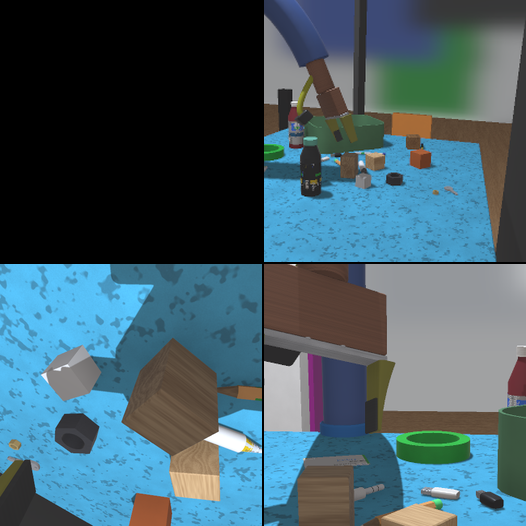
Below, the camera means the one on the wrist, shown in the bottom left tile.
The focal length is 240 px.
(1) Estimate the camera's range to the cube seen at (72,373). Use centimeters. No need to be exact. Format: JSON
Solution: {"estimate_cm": 17}
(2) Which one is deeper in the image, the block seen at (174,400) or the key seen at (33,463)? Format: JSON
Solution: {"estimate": "key"}
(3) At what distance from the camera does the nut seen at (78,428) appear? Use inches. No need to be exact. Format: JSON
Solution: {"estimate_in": 9}
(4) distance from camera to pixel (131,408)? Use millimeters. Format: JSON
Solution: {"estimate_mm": 145}
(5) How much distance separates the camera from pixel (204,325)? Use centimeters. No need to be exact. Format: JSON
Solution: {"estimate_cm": 15}
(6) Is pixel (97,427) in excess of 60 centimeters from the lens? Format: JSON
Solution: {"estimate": false}
